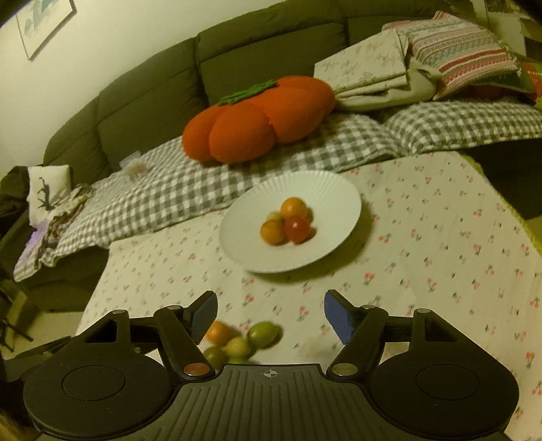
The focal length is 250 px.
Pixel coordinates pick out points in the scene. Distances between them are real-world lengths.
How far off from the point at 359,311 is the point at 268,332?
0.178 m

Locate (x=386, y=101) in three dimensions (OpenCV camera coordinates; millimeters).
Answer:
(270, -311, 491)

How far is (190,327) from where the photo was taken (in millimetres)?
94

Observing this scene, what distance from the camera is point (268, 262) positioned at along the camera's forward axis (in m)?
0.316

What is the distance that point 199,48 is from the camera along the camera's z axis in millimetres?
800

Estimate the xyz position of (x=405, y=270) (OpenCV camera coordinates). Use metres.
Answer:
(0.156, 0.042, 0.263)

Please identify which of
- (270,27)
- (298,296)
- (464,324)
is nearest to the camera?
(464,324)

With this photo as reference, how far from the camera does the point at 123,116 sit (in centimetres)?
89.7

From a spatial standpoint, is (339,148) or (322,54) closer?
(339,148)

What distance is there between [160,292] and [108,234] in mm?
300

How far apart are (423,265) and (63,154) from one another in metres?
1.531

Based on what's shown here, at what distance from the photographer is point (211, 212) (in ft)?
1.598

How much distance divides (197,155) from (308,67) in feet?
1.835

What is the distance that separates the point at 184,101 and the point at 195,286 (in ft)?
2.647

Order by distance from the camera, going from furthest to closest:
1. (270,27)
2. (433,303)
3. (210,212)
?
(270,27) → (210,212) → (433,303)

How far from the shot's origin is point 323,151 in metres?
0.452

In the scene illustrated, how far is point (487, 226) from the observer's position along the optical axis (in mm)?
246

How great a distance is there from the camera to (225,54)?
77.6cm

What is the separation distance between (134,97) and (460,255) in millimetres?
1200

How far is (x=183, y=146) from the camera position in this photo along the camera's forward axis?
19.81 inches

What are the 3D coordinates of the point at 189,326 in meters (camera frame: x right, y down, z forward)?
(-0.033, 0.037, 0.094)

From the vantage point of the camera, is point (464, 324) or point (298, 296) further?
point (298, 296)

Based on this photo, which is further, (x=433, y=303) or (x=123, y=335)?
(x=433, y=303)
